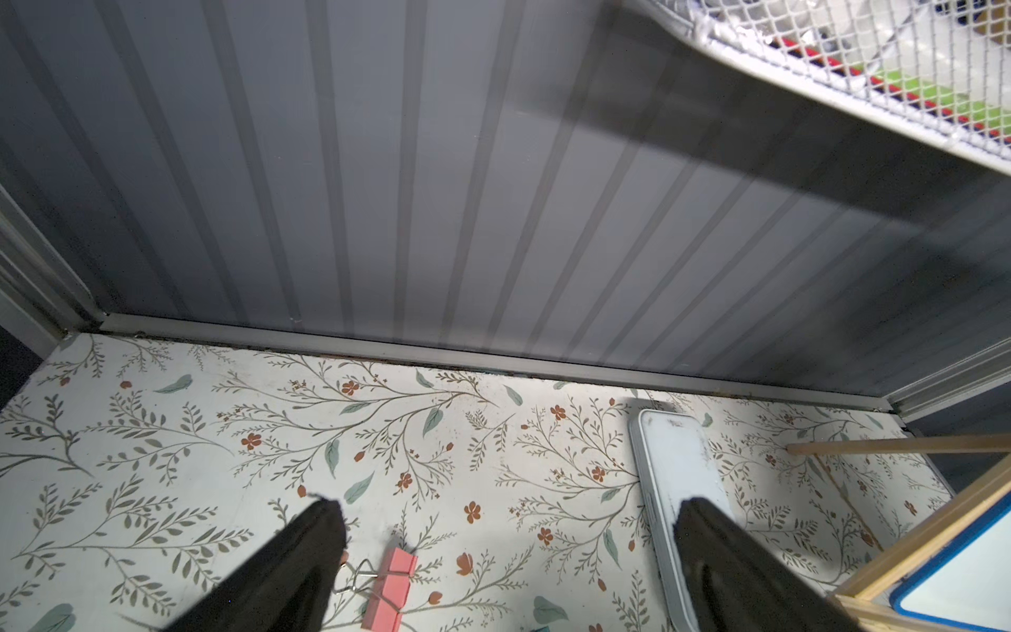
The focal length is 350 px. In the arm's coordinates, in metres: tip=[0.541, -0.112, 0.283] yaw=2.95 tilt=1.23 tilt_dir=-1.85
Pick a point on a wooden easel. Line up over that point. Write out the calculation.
Wooden easel: pixel (854, 600)
Where the gripper would land: (427, 617)
Error right in the image ~ 0.351 m
Error up in the image ~ 0.010 m
Image right, in the arm's axes = (cos(yaw), sin(yaw)) = (cos(2.95), sin(2.95)) = (-0.982, 0.190)
Image up, in the arm's axes = (-sin(yaw), cos(yaw)) = (-0.190, -0.982)
Move = error right * image right + error up * image up = 0.351 * (-0.982, 0.190) + 0.010 * (-0.190, -0.982) = (-0.347, 0.057) m
Target = tip + move = (0.541, -0.112) + (-0.347, 0.057) = (0.194, -0.055) m
Length of the move = sqrt((-0.347)**2 + 0.057**2) = 0.352 m
Lined up to begin with (within 0.02 m)? 0.352 >= 0.02, so no
